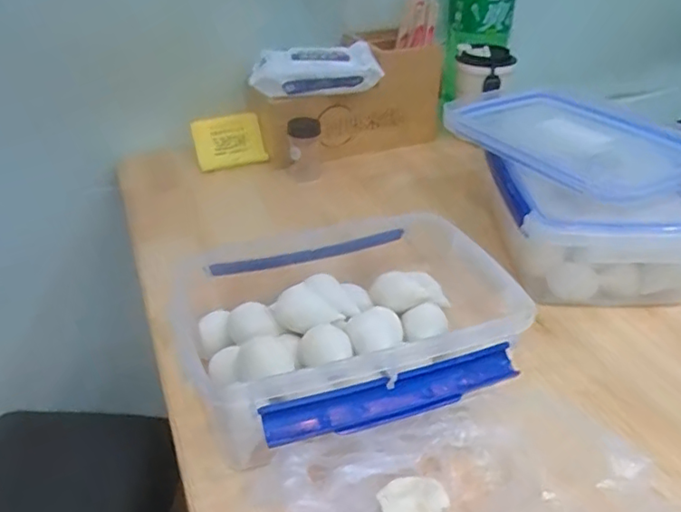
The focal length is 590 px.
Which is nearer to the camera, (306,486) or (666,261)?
(306,486)

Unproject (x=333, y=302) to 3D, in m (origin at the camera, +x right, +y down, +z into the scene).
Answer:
(-0.006, 0.039, 0.497)

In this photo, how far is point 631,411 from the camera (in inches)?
18.10

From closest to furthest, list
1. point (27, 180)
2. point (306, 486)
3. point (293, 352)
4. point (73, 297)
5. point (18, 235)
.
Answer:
point (306, 486)
point (293, 352)
point (27, 180)
point (18, 235)
point (73, 297)

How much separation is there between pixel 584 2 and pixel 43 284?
3.717 ft

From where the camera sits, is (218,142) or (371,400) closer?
(371,400)

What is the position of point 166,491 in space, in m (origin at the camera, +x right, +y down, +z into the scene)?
(-0.220, 0.297, 0.747)

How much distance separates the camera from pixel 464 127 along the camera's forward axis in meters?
0.66

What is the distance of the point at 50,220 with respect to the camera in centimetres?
77.1

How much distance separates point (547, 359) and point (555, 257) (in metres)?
0.11

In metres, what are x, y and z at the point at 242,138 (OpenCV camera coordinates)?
(-0.140, -0.168, 0.836)

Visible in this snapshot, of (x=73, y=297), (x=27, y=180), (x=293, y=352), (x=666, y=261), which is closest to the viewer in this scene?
(x=293, y=352)

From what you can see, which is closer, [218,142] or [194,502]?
[194,502]

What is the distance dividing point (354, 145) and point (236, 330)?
43.9cm

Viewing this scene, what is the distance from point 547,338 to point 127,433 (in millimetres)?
569

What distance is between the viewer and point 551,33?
46.95 inches

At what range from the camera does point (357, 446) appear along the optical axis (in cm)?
39.7

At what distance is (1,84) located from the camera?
460mm

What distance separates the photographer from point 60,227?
791 millimetres

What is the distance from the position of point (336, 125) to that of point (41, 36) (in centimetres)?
41.0

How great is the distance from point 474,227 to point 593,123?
0.22m

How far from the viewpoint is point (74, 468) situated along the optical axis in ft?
2.52

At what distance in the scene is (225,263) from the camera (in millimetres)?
512
